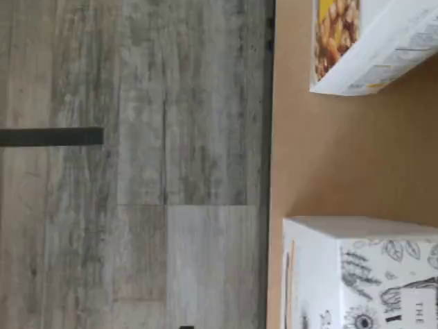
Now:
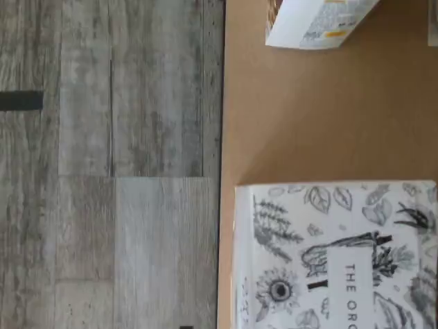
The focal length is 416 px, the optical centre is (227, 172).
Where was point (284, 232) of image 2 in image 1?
[366, 277]
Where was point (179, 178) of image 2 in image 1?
[224, 206]
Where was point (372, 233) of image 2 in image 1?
[435, 277]
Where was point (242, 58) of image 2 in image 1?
[288, 103]
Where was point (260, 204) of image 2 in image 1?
[346, 254]
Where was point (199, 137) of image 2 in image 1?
[243, 169]
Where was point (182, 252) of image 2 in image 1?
[227, 274]
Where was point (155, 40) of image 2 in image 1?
[203, 82]
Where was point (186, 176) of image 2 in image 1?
[231, 204]
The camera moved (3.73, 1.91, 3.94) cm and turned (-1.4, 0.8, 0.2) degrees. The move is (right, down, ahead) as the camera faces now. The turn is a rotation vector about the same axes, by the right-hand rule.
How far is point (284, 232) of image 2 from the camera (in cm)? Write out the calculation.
In image 1: (366, 277)
Lens distortion: small
With the camera's turn undone = (366, 277) rotated by (1.4, -0.8, -0.2) degrees = (359, 265)
Parallax in x = 359 - 284 = 75 px
Pixels from centre = 359 - 227 = 132 px
Depth = (focal length * move right - pixels from centre * move ahead) / parallax = (416 * 3.73 - 132 * 3.94) / 75 = (1551.68 - 520.08) / 75 = 1031.6 / 75 = 13.8 cm
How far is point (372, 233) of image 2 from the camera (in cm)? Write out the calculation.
In image 1: (435, 277)
Lens distortion: small
With the camera's turn undone = (435, 277) rotated by (1.4, -0.8, -0.2) degrees = (427, 265)
Parallax in x = 427 - 372 = 55 px
Pixels from centre = 427 - 227 = 200 px
Depth = (focal length * move right - pixels from centre * move ahead) / parallax = (416 * 3.73 - 200 * 3.94) / 55 = (1551.68 - 788) / 55 = 763.68 / 55 = 13.9 cm
